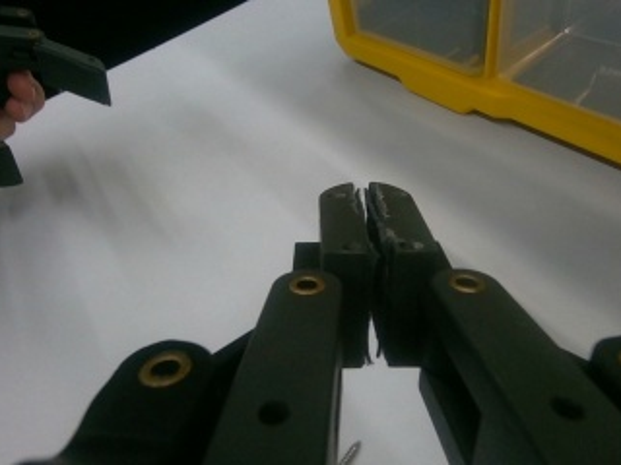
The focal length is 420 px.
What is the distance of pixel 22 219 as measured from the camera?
1.008 ft

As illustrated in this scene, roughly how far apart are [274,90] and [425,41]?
12.6cm

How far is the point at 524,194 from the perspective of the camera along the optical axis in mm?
213

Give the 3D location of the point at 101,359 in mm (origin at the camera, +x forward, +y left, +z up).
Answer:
(215, 104, -63)

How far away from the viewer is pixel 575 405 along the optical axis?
4.8 centimetres

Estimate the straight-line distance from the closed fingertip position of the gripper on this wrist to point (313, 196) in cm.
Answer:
14.4

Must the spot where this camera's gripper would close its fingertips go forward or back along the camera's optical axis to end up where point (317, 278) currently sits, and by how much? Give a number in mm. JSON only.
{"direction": "back", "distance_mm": 36}

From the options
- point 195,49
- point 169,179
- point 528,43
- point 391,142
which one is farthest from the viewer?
point 195,49

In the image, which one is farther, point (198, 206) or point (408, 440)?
point (198, 206)

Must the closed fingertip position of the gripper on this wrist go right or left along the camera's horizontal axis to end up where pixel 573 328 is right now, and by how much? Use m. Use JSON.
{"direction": "right", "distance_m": 0.092}

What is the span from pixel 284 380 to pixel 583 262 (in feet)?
0.59

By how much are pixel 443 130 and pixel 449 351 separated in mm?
222

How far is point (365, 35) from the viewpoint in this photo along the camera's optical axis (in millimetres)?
308

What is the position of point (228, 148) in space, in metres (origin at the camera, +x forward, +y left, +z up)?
(0.305, 0.058, 0.060)

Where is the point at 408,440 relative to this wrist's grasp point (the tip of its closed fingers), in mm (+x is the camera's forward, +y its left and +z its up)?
(43, -22, -71)

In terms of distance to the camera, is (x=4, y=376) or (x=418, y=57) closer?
(x=4, y=376)

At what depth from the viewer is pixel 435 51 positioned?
0.27 metres

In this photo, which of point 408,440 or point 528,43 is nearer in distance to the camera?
point 408,440

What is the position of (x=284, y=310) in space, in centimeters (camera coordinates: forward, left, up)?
(6.7, 0.4, -1.2)

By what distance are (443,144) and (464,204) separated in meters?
0.05

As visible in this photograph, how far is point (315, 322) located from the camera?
6.5 cm

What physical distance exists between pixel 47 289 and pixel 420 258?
0.25m

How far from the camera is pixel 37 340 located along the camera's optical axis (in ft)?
0.77

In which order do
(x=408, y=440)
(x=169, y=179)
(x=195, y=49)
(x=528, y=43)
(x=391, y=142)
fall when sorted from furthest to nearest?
(x=195, y=49) → (x=169, y=179) → (x=391, y=142) → (x=528, y=43) → (x=408, y=440)

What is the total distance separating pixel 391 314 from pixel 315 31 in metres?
0.37

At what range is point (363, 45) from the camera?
305 mm

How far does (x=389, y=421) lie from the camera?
161 mm
